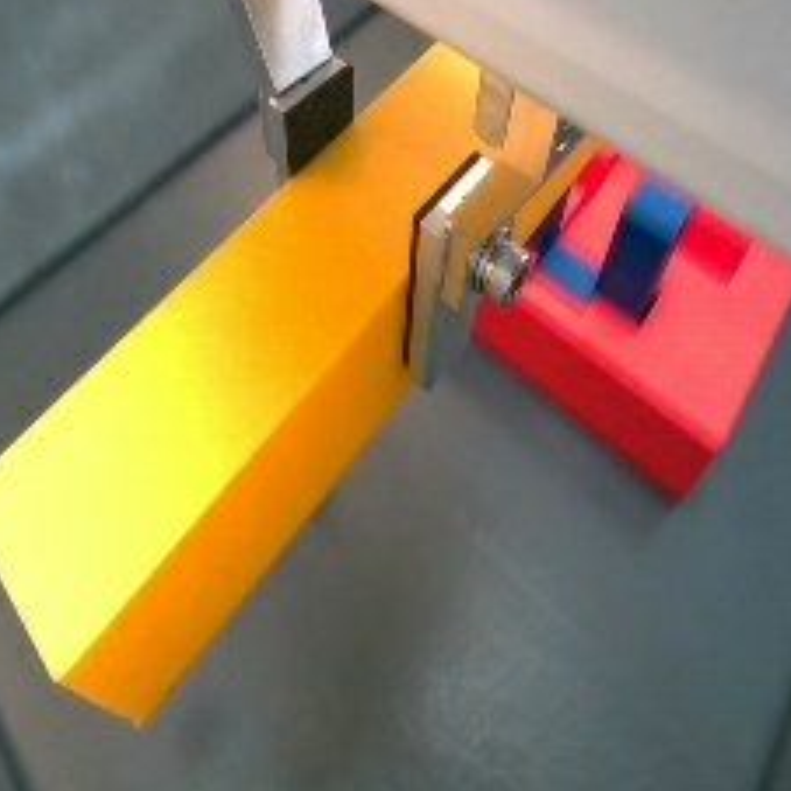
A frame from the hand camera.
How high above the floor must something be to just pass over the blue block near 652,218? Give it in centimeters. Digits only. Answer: 11.0
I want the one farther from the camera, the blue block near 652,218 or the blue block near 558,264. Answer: blue block near 558,264
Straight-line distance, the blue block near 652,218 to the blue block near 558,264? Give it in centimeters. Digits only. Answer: 8.0
